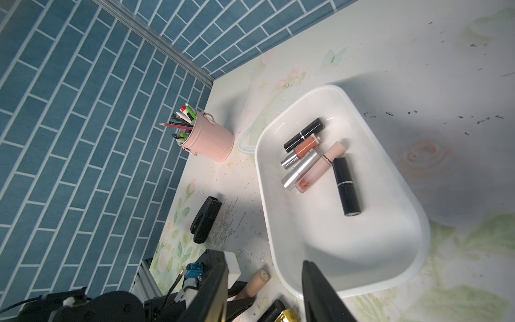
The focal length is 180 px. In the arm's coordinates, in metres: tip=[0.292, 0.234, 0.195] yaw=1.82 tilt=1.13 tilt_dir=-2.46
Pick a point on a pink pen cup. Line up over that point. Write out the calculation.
Pink pen cup: pixel (210, 141)
Going straight down, the gripper lands at: (364, 272)
Offset right in the image ≈ -0.275 m
Offset up in the image ≈ 0.270 m
Image right, in the arm's axes = (cos(yaw), sin(yaw)) = (cos(1.82), sin(1.82)) = (-0.247, 0.969)
Image up, in the arm's axes = (-sin(yaw), cos(yaw)) = (-0.969, -0.247)
Move = offset right × image right + offset up × image up = -0.275 × (-0.247, 0.969) + 0.270 × (-0.969, -0.247) = (-0.194, -0.333) m
New position = tip + move = (0.292, 0.234) + (-0.194, -0.333) = (0.098, -0.099) m
Distance to move = √((-0.194)² + (-0.333)²) = 0.385 m
Lined up to begin with (within 0.02 m)? 0.385 ≥ 0.02, so no
